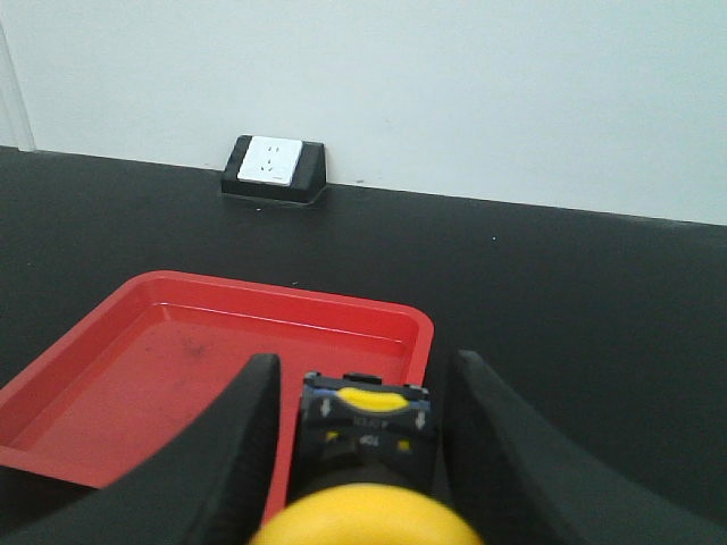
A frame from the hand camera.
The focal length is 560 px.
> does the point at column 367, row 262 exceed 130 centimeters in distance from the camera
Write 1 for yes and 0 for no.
0
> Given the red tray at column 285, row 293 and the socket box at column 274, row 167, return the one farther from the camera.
the socket box
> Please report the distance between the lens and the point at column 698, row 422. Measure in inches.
about 19.0 inches
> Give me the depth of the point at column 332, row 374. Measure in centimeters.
about 52.8 centimeters
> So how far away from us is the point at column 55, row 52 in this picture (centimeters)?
about 95.2 centimeters
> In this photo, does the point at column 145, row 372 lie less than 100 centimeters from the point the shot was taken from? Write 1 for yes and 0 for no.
1
